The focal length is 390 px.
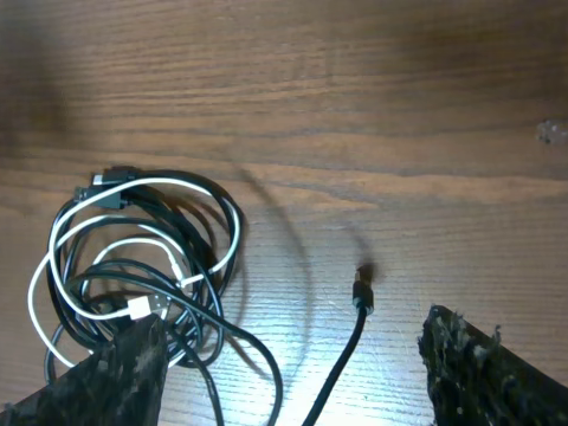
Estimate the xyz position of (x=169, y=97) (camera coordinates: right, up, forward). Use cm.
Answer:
(-8.6, 8.7, 28.8)

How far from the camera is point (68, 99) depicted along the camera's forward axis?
306 millimetres

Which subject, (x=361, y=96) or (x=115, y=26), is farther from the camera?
(x=115, y=26)

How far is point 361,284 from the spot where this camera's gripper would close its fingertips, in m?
0.17

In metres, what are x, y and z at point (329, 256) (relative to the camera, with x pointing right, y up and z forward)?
(0.031, -0.030, 0.264)

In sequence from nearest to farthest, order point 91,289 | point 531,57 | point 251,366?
1. point 531,57
2. point 251,366
3. point 91,289

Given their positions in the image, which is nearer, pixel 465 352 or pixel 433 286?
pixel 465 352

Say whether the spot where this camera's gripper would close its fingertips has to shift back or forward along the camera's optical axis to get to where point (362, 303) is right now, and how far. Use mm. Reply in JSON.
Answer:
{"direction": "forward", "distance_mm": 156}

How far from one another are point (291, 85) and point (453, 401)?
9.28 inches

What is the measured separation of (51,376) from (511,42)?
16.51 inches

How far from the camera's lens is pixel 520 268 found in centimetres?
23.9

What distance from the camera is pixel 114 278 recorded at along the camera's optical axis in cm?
28.0

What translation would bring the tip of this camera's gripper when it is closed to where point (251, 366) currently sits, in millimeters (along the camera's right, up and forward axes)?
(-23, -76, 182)

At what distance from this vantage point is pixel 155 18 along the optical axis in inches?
11.39

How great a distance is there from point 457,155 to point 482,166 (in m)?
0.02

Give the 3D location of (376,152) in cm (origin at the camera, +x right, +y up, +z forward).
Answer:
(6.2, 4.1, 25.7)

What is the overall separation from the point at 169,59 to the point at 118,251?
15.2 centimetres

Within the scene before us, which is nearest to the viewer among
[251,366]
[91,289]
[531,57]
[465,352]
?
[465,352]

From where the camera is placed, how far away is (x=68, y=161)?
0.31 m

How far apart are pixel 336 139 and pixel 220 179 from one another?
0.288 feet

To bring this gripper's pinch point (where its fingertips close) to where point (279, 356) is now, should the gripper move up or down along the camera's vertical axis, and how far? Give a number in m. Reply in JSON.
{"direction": "down", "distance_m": 0.068}

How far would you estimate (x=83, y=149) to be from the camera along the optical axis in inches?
11.96

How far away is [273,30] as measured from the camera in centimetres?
27.0

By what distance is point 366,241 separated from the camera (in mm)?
259

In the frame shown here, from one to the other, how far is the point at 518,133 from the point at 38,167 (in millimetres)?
357

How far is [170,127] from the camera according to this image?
0.944ft

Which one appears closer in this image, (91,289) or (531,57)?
(531,57)
